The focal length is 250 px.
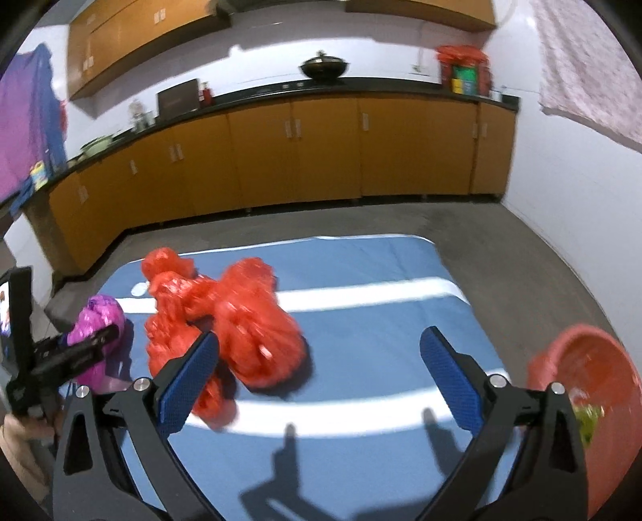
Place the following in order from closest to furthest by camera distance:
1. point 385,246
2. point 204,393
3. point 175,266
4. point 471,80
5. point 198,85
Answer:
point 204,393 → point 175,266 → point 385,246 → point 471,80 → point 198,85

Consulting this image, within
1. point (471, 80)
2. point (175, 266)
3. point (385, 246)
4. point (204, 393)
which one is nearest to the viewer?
point (204, 393)

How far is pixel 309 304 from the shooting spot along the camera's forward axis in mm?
262

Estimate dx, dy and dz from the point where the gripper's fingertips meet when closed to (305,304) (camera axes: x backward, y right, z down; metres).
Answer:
(-0.133, -0.018, 0.010)

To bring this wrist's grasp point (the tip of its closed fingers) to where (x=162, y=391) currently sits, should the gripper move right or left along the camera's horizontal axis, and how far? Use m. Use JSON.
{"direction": "left", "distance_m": 0.053}

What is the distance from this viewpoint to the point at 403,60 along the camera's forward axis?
4.487 feet

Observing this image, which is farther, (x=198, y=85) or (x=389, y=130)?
(x=198, y=85)

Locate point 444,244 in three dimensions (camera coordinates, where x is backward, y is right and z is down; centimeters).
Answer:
(-118.4, 64.9, -8.8)

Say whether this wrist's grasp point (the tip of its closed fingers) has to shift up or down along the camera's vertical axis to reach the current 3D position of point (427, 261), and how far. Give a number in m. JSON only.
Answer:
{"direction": "up", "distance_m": 0.036}

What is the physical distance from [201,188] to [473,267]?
164.9 cm

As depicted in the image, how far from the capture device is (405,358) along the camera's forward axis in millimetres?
195

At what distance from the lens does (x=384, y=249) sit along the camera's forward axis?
328 millimetres

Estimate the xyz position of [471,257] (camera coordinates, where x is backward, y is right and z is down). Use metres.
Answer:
(-1.075, 0.753, -0.016)

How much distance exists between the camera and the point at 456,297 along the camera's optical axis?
0.814 feet

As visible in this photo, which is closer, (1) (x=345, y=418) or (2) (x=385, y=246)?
(1) (x=345, y=418)

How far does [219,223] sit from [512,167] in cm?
215.5

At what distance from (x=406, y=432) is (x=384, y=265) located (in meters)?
0.199

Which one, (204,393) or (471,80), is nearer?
(204,393)

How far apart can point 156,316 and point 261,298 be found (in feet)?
0.360

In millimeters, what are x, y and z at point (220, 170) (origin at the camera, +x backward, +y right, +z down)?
(-1385, -631, -564)

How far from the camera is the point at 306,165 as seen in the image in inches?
55.18

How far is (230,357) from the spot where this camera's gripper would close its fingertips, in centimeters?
8.6

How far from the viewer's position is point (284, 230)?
4.658 ft

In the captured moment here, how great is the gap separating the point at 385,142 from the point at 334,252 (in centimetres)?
125.1

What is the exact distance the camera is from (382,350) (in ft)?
0.675

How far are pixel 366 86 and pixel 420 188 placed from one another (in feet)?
2.438

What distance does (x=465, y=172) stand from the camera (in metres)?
1.404
